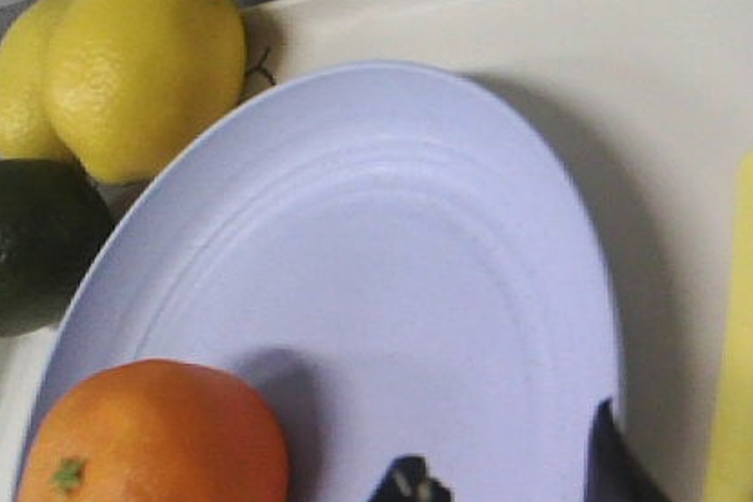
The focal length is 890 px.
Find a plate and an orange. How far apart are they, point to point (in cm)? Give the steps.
Plate: pixel (373, 246), depth ≈ 28.4 cm
Orange: pixel (150, 501), depth ≈ 22.0 cm
Difference in the image plane ≈ 7.9 cm
Depth difference = 28.4 - 22.0 = 6.4 cm
Total distance = sqrt(difference in the image plane^2 + depth difference^2) = sqrt(7.9^2 + 6.4^2) = 10.2 cm
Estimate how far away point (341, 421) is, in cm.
26.8
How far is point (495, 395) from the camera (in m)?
0.240
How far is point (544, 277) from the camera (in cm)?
23.9
